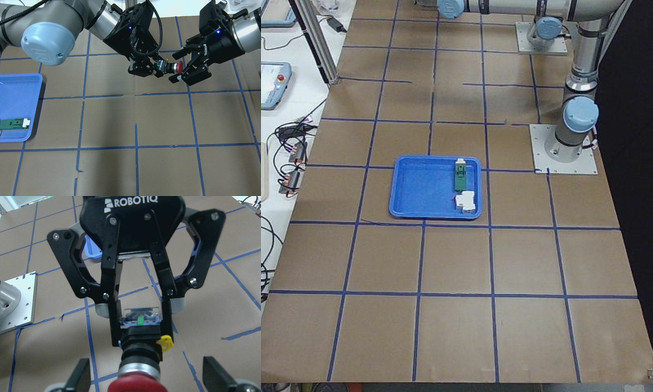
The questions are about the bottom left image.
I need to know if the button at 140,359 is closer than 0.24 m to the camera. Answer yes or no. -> Yes
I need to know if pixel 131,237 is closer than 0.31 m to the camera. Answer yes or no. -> Yes
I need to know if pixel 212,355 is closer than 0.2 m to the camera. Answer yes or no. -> No
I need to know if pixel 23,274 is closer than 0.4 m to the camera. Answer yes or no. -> No
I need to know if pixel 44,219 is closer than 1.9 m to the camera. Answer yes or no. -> Yes
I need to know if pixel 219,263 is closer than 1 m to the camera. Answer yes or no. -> Yes
